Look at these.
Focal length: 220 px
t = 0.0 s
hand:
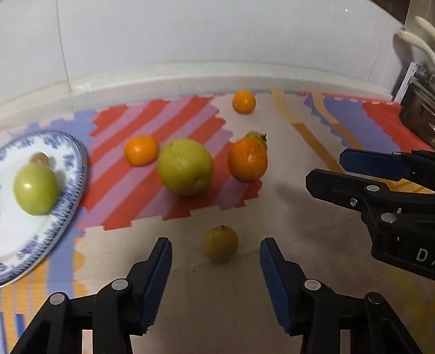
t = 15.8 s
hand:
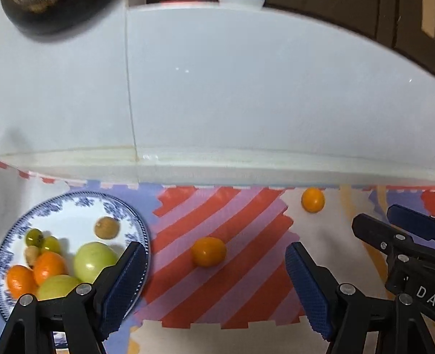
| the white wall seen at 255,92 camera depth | 25.3 cm |
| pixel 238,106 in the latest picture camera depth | 26.4 cm |
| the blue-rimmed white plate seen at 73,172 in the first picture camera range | 19.2 cm |
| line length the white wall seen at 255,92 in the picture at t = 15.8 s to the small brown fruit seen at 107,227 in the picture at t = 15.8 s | 23.3 cm |
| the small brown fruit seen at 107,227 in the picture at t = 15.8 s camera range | 22.3 cm |
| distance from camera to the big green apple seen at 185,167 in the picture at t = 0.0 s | 17.5 cm |
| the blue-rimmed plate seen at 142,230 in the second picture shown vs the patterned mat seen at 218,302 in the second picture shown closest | the patterned mat |
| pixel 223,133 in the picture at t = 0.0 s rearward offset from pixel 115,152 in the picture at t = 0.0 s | 4.1 cm |
